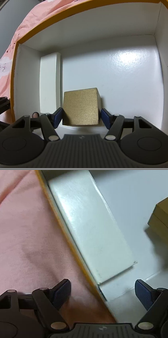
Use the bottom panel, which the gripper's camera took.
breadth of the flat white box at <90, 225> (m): 0.059
